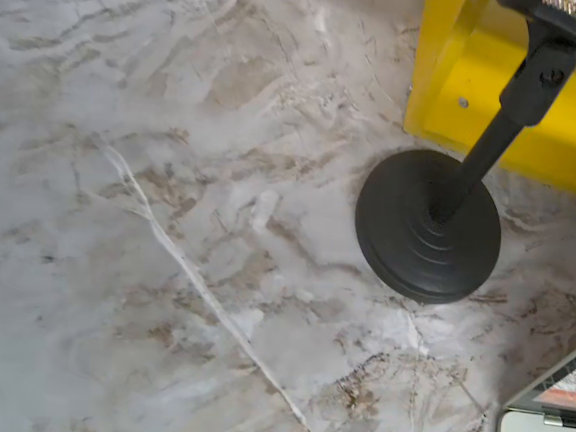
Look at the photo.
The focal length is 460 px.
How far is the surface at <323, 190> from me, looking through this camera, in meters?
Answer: Approximately 0.337 m.
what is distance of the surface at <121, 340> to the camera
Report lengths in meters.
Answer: Roughly 0.286 m from the viewpoint.
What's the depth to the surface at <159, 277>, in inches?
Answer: Approximately 11.9 in.
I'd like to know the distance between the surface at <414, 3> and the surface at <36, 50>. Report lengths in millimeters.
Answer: Just about 282 mm.
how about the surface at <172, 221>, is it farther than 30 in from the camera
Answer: No.
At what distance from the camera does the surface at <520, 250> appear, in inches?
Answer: 13.2 in from the camera.
